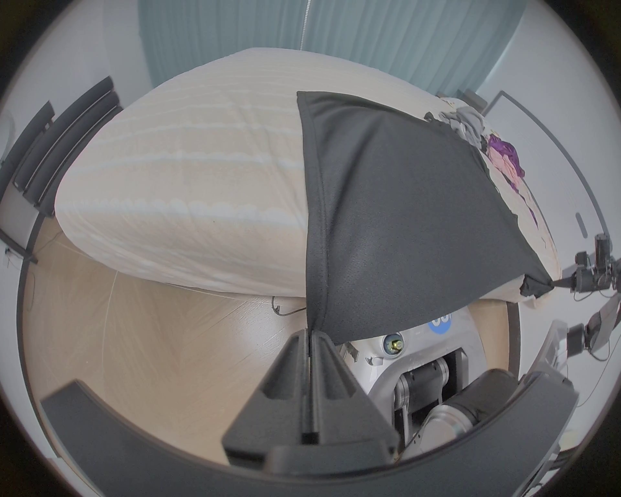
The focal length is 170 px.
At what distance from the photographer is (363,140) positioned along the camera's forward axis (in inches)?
8.50

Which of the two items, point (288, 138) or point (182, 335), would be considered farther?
point (182, 335)

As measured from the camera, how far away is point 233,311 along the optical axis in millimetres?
492

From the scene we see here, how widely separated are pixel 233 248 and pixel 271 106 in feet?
0.864

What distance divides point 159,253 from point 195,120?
225 millimetres

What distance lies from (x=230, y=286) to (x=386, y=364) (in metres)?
0.341

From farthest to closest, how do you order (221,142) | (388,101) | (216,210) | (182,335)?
(182,335), (388,101), (221,142), (216,210)

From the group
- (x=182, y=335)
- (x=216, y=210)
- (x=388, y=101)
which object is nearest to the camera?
(x=216, y=210)

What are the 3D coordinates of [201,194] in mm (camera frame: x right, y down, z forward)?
(-118, -58, 158)

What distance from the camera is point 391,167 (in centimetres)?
21.2

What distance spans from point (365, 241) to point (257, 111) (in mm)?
279

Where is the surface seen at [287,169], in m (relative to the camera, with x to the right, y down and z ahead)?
(-0.026, -0.093, 0.186)

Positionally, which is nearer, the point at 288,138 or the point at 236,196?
the point at 236,196

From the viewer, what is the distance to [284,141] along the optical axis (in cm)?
20.6

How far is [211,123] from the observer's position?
0.663ft

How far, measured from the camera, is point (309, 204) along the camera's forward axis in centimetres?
17.1

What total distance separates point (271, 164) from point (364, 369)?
14.63 inches

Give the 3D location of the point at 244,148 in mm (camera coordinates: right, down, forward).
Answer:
(-85, -130, 189)

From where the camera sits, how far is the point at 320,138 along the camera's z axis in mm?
211

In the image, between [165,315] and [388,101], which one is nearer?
[388,101]

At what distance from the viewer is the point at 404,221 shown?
0.184 meters

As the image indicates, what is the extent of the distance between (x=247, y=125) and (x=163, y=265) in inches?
10.60

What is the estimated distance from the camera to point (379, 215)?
0.180 meters
